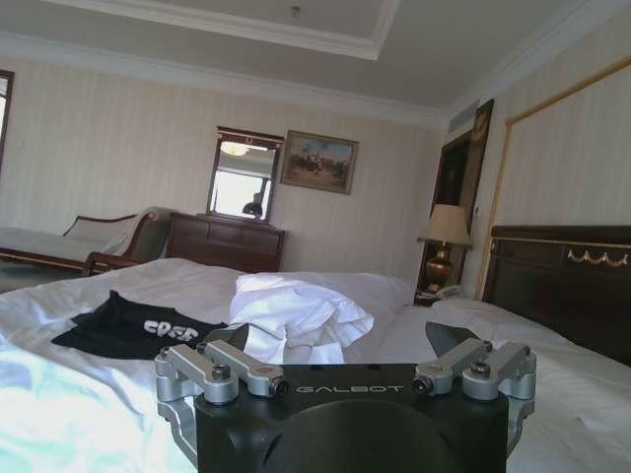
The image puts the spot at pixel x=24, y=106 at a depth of 4.14 meters.
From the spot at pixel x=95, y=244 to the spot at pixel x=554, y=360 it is 4.01 meters.
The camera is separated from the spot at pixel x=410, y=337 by 1.66 meters.
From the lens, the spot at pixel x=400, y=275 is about 4.30 meters away.
